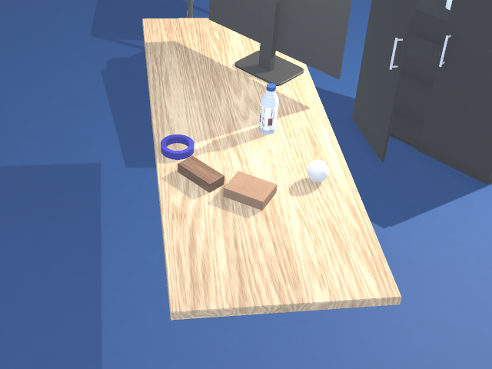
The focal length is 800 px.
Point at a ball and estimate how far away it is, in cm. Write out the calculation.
Position in the image: (317, 171)
Endpoints: (310, 163), (325, 178)
Span in the image = √((325 − 310)² + (178 − 163)²) = 21 px
Physical span ≈ 6.4 cm
Depth = focal length × physical span ÷ span in the image = 800 × 6.4 ÷ 21 = 243.8 cm
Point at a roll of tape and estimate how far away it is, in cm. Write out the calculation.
Position in the image: (177, 153)
Endpoints: (161, 147), (194, 147)
Span in the image = 194 − 161 = 33 px
Physical span ≈ 10.3 cm
Depth = focal length × physical span ÷ span in the image = 800 × 10.3 ÷ 33 = 249.7 cm
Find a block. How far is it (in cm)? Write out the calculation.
Position in the image: (201, 174)
Endpoints: (182, 161), (220, 186)
Span in the image = √((220 − 182)² + (186 − 161)²) = 45 px
Physical span ≈ 14.4 cm
Depth = focal length × physical span ÷ span in the image = 800 × 14.4 ÷ 45 = 256.0 cm
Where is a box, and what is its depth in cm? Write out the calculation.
Position in the image: (250, 191)
Endpoints: (228, 183), (271, 198)
Span in the image = √((271 − 228)² + (198 − 183)²) = 46 px
Physical span ≈ 13.6 cm
Depth = focal length × physical span ÷ span in the image = 800 × 13.6 ÷ 46 = 236.5 cm
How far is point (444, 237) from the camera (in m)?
3.39
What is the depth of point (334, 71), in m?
2.74
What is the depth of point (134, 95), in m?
4.14
